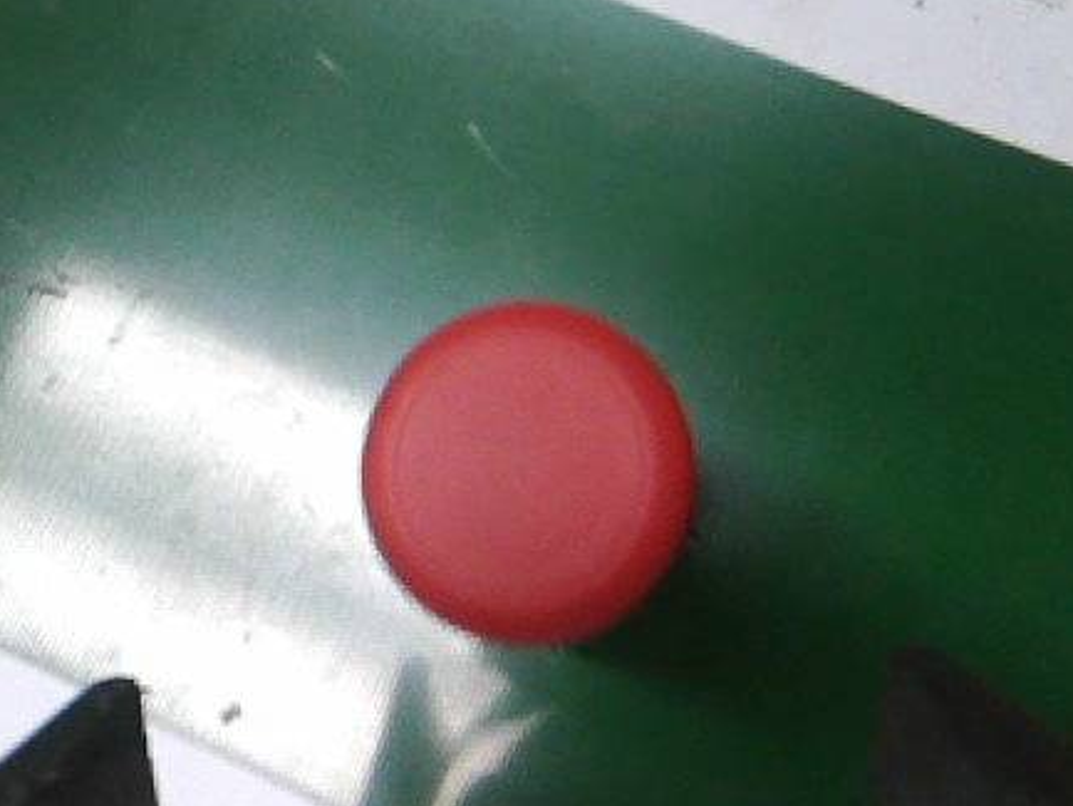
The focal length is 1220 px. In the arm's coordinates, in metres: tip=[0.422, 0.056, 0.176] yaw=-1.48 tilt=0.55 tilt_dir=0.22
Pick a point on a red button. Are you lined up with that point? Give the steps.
Red button: pixel (529, 442)
Where the gripper would land: (572, 715)
Offset right in the image ≈ 0.000 m
Offset up in the image ≈ 0.031 m
Image right, in the arm's axes = (cos(yaw), sin(yaw)) = (cos(-1.48), sin(-1.48)) = (0.091, -0.996)
Image up, in the arm's axes = (-sin(yaw), cos(yaw)) = (0.996, 0.091)
Move = offset right × image right + offset up × image up = 0.000 × (0.091, -0.996) + 0.031 × (0.996, 0.091) = (0.031, 0.003) m
Target = tip + move = (0.422, 0.056) + (0.031, 0.003) = (0.453, 0.059) m
Distance to move = √(0.031² + 0.003²) = 0.031 m
Lined up (within 0.02 m)? 0.031 ≥ 0.02, so no
